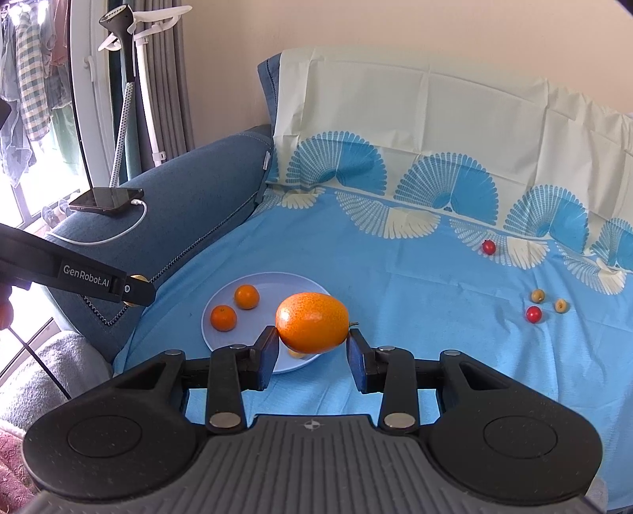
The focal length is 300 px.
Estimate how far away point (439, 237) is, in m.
0.611
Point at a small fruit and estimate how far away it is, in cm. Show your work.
Pixel: (247, 297)
Opposite edges: (246, 284), (246, 309)
Size in the image = 309 - 284 = 25 px
Physical size ≈ 3.7 cm
Depth = focal length · physical size / size in the image = 300 · 3.7 / 25 = 44.4 cm
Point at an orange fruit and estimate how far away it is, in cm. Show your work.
Pixel: (311, 322)
Opposite edges: (275, 323), (349, 323)
Size in the image = 349 - 275 = 74 px
Physical size ≈ 3.4 cm
Depth = focal length · physical size / size in the image = 300 · 3.4 / 74 = 13.8 cm
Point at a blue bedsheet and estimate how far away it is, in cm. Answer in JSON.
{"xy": [429, 295], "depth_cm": 47.3}
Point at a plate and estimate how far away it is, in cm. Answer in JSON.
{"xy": [275, 286], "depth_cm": 47.6}
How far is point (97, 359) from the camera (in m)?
0.312
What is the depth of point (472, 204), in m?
0.646
